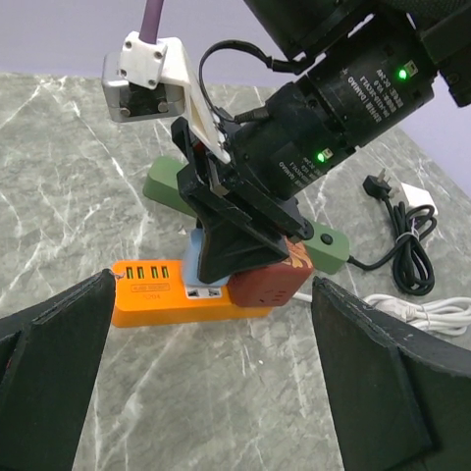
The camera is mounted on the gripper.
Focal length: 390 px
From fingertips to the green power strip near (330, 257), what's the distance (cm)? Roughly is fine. 32
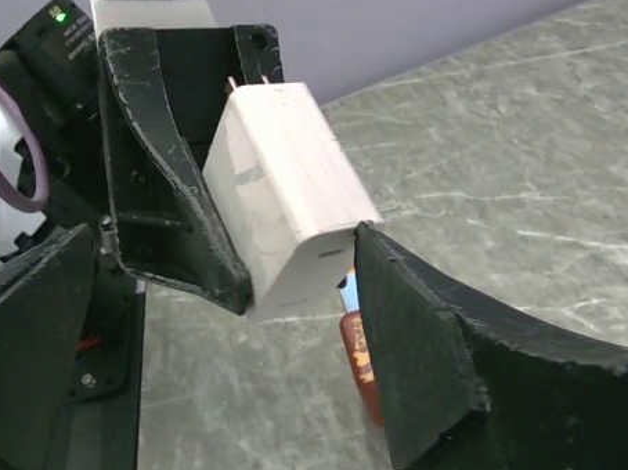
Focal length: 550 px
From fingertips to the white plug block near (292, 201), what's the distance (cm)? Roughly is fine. 2
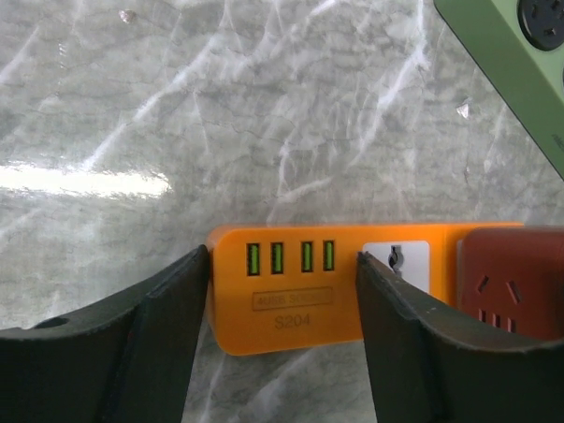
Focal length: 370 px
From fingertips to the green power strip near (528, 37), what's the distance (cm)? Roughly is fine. 17
